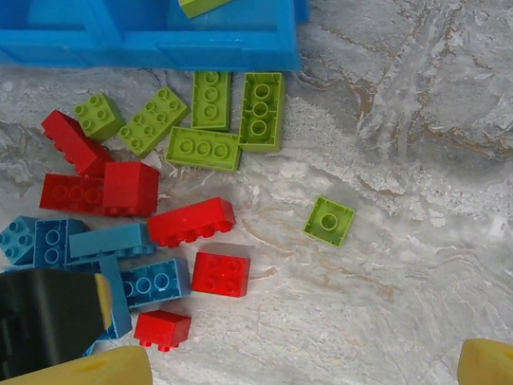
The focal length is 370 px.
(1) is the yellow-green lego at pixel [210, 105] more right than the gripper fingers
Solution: no
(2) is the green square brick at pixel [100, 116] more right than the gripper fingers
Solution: no
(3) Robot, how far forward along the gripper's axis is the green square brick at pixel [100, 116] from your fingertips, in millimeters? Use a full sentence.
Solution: The green square brick at pixel [100, 116] lies ahead of the gripper tips, along the gripper axis, by 268 millimeters.
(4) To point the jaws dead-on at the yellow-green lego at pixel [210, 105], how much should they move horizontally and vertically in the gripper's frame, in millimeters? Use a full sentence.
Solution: To center the yellow-green lego at pixel [210, 105] on the tool axis, the gripper moves 78 millimeters left and 25 millimeters up.
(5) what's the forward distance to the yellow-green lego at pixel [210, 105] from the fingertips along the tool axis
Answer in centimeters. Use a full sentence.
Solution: Measured along the approach axis, the fingertips are short of the yellow-green lego at pixel [210, 105] by 26.8 centimeters.
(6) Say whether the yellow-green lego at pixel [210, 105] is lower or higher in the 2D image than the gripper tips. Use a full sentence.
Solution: In the 2D image, the yellow-green lego at pixel [210, 105] appears higher than the gripper tips.
